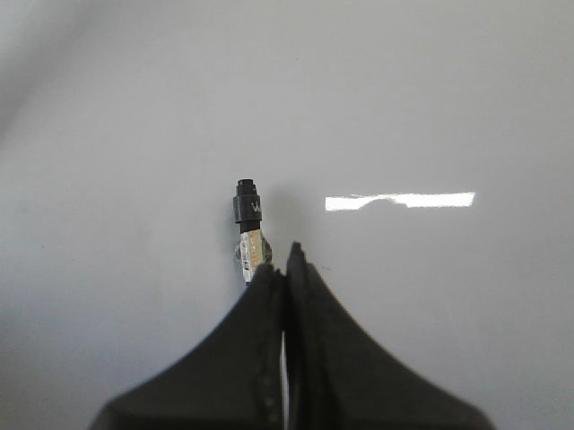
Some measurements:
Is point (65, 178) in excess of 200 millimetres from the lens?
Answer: yes
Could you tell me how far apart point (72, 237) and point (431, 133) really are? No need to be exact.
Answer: About 315 millimetres apart.
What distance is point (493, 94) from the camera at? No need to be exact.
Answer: I'd estimate 375 millimetres.
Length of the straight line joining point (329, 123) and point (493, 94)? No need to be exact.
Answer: roughly 140 millimetres
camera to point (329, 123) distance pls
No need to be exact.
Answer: It's about 377 millimetres away.
